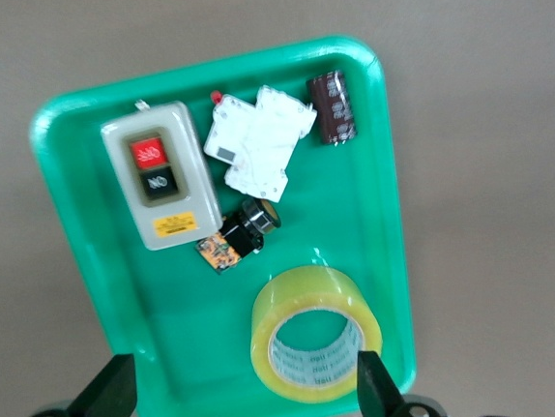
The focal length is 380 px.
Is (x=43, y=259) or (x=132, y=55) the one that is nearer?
(x=132, y=55)

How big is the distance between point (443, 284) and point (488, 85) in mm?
181

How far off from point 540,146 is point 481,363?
0.732 ft

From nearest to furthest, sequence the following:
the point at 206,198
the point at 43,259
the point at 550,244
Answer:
1. the point at 206,198
2. the point at 43,259
3. the point at 550,244

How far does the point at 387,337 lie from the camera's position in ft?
1.155

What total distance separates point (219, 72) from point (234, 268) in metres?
0.165

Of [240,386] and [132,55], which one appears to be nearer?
[132,55]

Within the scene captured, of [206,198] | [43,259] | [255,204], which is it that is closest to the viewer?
[206,198]

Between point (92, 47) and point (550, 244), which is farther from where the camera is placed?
point (550, 244)

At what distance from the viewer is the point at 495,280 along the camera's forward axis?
1.181 ft

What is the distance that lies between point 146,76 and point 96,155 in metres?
0.079

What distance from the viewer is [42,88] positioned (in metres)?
0.286

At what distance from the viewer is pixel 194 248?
0.300 m

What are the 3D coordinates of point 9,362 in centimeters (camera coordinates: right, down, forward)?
(-25.6, 14.7, 34.7)

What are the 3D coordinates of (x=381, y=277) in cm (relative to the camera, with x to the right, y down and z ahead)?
(9.2, 6.1, 33.2)

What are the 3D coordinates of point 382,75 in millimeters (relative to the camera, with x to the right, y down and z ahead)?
(76, -96, 274)

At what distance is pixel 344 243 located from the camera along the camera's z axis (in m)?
0.336

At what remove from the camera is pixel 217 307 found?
1.134 feet

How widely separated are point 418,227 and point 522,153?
109mm

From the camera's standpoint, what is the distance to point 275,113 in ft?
0.887

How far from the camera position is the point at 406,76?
0.995 ft

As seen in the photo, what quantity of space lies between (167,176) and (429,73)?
0.725ft

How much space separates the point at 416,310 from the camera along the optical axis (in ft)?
1.191
